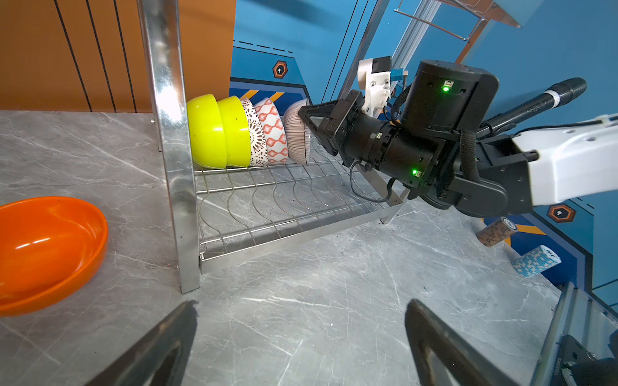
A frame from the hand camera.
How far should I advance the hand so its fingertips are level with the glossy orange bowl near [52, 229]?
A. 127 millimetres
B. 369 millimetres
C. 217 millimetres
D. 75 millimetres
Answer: A. 127 millimetres
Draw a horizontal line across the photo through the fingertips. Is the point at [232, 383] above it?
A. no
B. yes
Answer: A. no
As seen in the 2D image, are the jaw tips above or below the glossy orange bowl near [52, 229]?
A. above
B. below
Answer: B. below
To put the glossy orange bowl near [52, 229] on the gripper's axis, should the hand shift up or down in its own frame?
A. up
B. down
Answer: B. down
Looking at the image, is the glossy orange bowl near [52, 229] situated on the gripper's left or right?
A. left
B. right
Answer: A. left
